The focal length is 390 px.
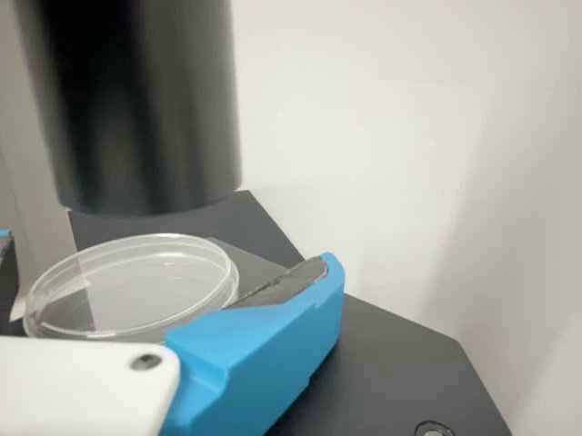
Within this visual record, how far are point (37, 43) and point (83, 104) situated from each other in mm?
13

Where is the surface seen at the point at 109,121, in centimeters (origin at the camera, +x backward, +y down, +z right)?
(-7.4, -1.8, -3.4)

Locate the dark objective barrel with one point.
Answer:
[137, 99]

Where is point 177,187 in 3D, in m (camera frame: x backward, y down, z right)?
(-0.081, -0.006, -0.023)

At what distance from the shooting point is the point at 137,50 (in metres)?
0.070

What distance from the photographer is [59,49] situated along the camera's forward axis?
70 millimetres

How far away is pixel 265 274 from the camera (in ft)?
0.686

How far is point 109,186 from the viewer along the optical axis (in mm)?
79

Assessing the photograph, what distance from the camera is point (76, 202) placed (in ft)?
0.273

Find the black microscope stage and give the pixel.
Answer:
(382,362)

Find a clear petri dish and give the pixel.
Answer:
(131, 287)

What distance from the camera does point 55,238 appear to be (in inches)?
7.87

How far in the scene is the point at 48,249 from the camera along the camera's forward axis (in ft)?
0.654

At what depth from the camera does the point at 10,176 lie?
18.0 centimetres

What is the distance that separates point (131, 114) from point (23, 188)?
0.145 m
